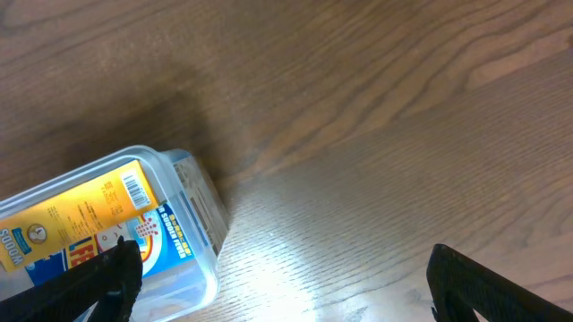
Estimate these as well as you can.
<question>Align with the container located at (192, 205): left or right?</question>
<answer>Left.</answer>
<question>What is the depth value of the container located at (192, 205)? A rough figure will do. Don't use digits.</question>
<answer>Twenty-four centimetres.</answer>
